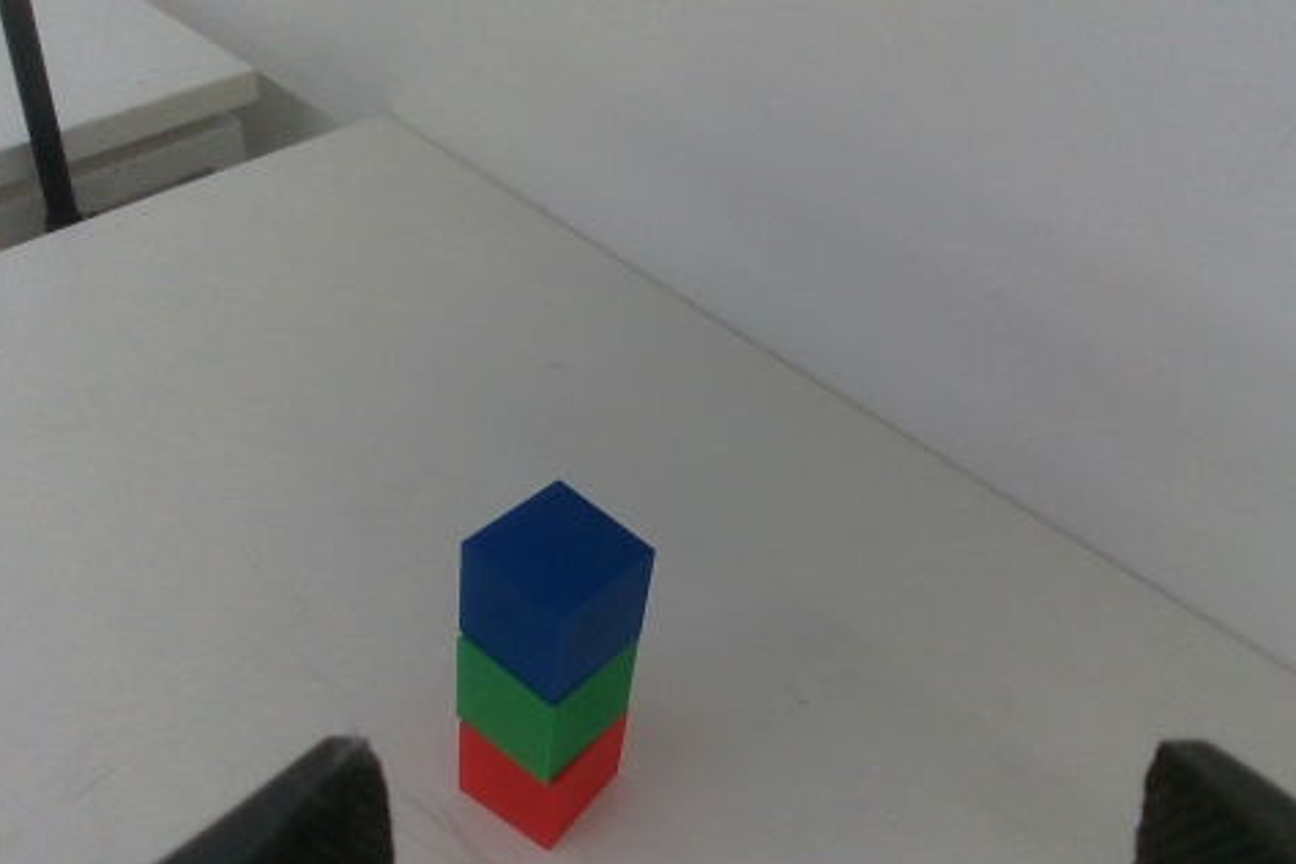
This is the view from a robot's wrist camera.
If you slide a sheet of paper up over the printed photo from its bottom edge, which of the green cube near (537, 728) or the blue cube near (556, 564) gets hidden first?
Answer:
The green cube.
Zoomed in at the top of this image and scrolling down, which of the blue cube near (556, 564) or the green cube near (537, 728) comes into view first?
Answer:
The blue cube.
